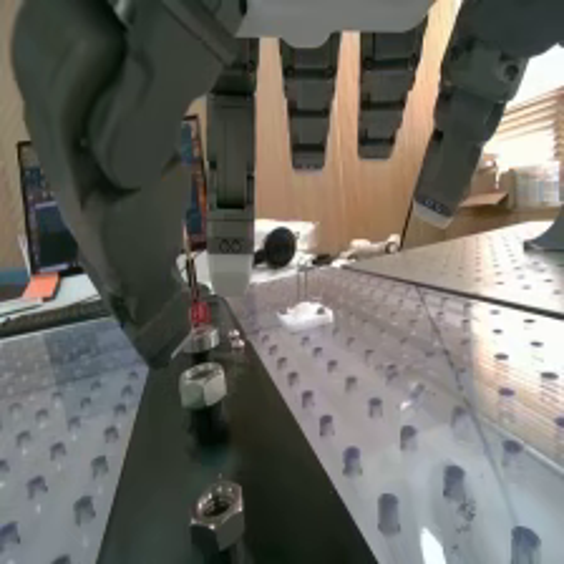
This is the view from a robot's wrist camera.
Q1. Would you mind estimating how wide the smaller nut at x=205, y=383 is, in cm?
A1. Roughly 2.0 centimeters

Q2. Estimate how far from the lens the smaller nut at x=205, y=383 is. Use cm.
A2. Roughly 14.3 centimeters

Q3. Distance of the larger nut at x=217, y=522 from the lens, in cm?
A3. Roughly 8.0 centimeters

